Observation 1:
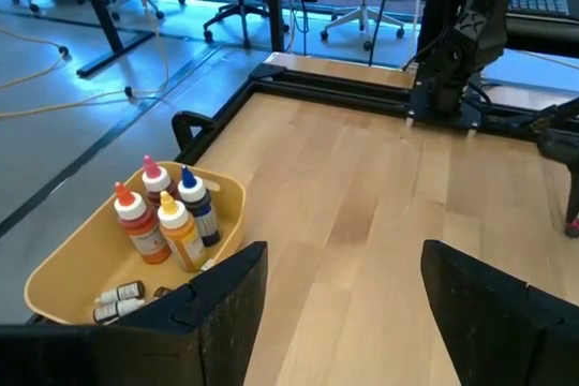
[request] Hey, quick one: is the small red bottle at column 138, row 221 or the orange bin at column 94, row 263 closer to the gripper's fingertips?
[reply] The small red bottle
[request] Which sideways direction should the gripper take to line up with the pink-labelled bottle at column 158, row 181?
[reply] Left
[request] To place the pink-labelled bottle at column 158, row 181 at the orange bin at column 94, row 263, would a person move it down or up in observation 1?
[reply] Down
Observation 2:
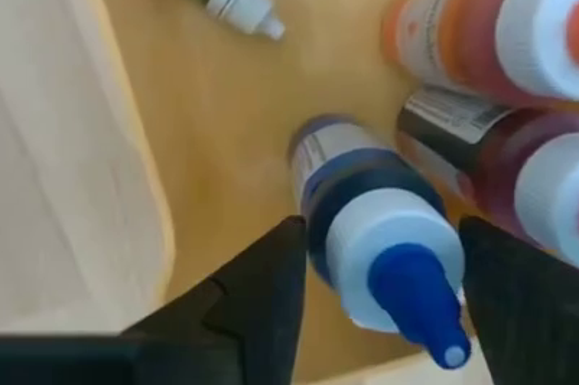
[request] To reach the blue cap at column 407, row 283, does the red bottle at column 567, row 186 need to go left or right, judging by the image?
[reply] Left
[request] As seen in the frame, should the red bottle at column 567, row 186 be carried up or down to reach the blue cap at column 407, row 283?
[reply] Down
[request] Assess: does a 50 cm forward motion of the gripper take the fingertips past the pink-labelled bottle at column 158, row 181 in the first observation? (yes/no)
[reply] Yes
